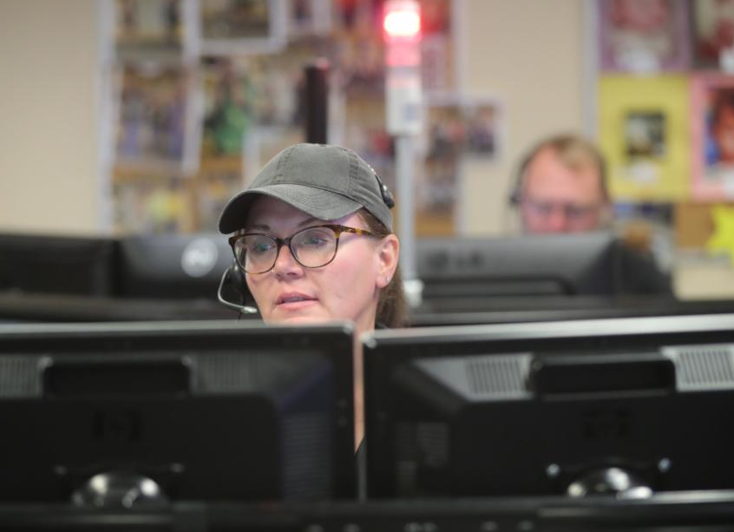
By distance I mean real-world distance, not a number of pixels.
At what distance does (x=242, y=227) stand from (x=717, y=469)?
3.47 feet

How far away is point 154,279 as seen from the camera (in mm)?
4235

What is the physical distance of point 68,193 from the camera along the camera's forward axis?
739 cm

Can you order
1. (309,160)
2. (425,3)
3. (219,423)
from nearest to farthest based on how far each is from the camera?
1. (219,423)
2. (309,160)
3. (425,3)

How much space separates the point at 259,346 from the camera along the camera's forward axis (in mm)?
1783

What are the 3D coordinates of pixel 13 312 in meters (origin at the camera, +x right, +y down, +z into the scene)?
(-0.60, 0.08, 3.37)

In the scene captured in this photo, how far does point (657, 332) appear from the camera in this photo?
179 cm

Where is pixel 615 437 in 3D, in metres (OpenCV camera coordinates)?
(0.23, 0.16, 1.79)

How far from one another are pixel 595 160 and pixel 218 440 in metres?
4.12

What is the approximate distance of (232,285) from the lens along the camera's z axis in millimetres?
3131

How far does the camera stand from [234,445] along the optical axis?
1761 mm

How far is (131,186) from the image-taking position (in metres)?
7.37

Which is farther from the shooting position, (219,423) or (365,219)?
(365,219)

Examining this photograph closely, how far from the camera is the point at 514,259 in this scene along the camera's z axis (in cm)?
400

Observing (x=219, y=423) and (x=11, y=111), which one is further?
(x=11, y=111)

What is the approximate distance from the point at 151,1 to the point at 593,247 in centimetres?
367

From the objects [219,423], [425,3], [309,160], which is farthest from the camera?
[425,3]

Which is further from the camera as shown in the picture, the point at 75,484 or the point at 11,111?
the point at 11,111

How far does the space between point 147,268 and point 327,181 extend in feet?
5.45

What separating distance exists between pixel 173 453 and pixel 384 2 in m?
5.53

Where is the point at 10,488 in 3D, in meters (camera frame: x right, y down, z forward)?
(-0.32, 0.20, 1.79)

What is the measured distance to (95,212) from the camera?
7406 mm

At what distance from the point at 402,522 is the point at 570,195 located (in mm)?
4096
